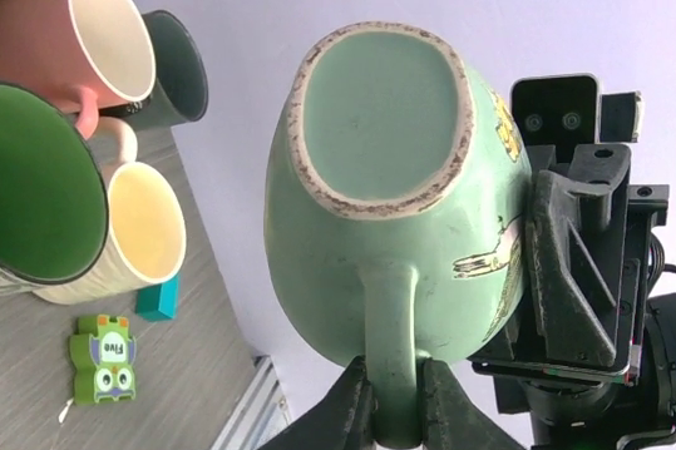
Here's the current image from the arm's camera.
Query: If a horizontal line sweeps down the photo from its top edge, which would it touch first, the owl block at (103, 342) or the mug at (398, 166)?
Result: The mug
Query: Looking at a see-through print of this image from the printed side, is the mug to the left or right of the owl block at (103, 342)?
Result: Right
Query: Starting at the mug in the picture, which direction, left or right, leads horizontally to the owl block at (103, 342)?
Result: Left
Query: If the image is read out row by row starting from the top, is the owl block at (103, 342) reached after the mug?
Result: Yes
